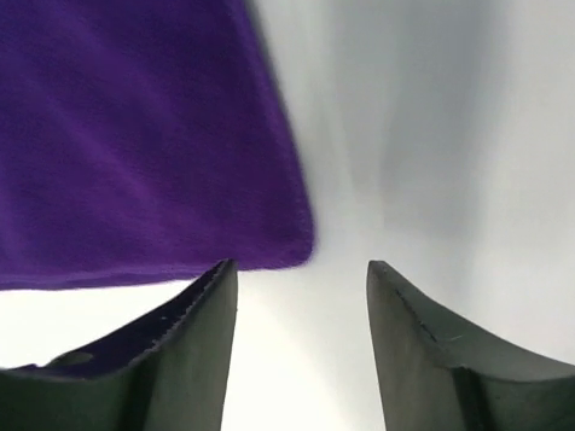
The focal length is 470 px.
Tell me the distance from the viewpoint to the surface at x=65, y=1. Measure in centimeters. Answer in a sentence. I'd say 18.3 cm.
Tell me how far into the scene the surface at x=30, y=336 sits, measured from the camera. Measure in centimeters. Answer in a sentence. Its depth is about 29.9 cm.
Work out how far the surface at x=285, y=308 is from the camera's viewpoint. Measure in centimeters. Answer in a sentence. It's 21.4 cm away.
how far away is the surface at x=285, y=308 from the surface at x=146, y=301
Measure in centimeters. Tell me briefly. Estimated: 7.9 cm.
